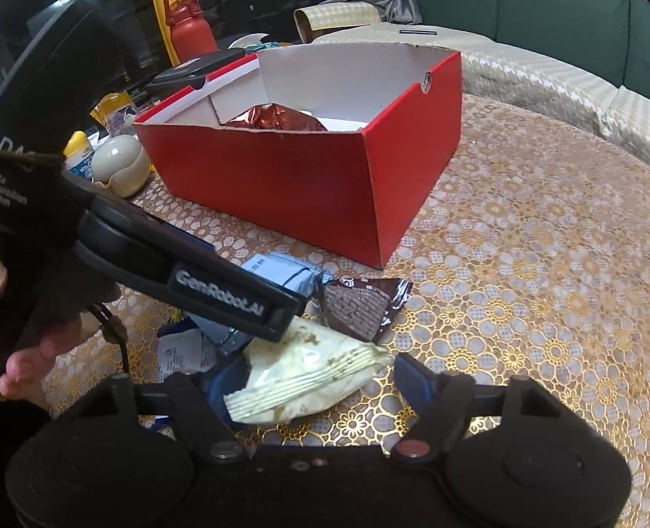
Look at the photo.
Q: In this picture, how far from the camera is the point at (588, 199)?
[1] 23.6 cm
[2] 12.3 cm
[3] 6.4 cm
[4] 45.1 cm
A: [1] 23.6 cm
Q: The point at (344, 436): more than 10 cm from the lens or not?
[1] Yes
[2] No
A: [1] Yes
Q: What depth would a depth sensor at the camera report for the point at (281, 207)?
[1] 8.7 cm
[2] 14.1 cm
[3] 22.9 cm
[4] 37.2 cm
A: [3] 22.9 cm
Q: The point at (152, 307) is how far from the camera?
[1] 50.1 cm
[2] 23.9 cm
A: [2] 23.9 cm
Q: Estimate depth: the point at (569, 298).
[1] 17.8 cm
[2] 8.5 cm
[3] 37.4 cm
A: [1] 17.8 cm
